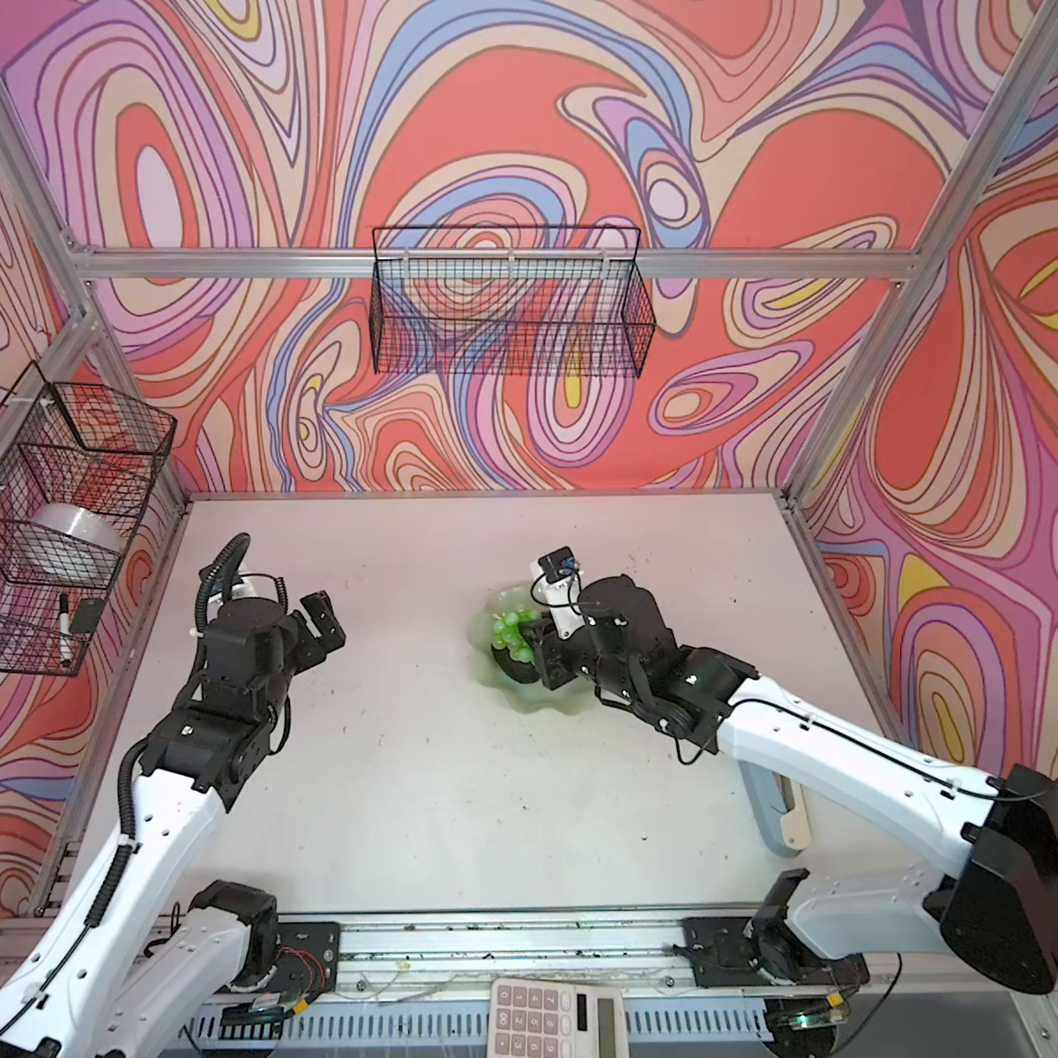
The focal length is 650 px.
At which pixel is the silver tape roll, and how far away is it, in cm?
(94, 536), 74.7 cm
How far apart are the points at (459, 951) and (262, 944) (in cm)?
23.9
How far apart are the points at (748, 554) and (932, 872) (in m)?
0.711
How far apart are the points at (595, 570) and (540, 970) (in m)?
0.615
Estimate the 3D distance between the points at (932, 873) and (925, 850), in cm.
9.4
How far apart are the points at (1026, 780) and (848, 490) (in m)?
0.800
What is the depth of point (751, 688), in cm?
55.2
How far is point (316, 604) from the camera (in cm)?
69.7
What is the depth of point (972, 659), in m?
0.841
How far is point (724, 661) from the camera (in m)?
0.582
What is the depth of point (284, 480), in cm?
124.9
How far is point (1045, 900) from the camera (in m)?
0.413
